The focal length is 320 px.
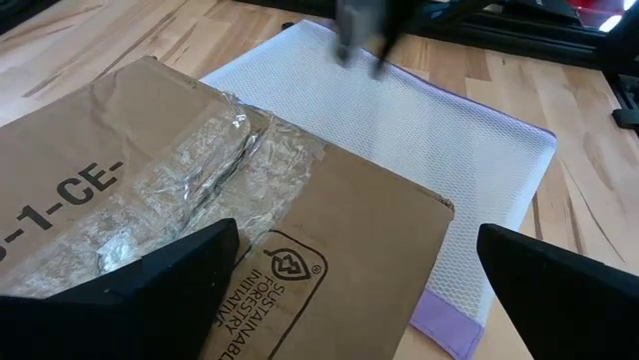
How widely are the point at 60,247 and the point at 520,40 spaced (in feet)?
1.848

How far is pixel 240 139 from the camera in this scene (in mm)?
132

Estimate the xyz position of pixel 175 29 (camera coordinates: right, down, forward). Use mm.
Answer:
(-187, -195, 408)

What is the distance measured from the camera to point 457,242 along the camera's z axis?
0.256 m

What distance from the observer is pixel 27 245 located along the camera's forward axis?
0.100 meters

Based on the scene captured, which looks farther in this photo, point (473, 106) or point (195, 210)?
point (473, 106)

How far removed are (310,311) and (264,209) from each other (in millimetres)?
38

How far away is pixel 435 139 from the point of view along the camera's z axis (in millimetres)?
328

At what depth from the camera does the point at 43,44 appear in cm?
35.6

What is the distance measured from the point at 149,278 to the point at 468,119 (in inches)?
14.31

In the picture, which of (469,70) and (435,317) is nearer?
(435,317)

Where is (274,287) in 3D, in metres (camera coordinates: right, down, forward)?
(-0.015, 0.032, 0.098)

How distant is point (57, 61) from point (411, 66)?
407 millimetres

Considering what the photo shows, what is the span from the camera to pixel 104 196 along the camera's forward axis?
0.366ft

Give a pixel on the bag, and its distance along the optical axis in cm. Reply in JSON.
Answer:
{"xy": [438, 150], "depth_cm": 31.9}

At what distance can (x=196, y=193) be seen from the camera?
116 mm

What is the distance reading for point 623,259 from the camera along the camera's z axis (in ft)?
0.871

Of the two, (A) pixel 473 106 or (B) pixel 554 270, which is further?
(A) pixel 473 106
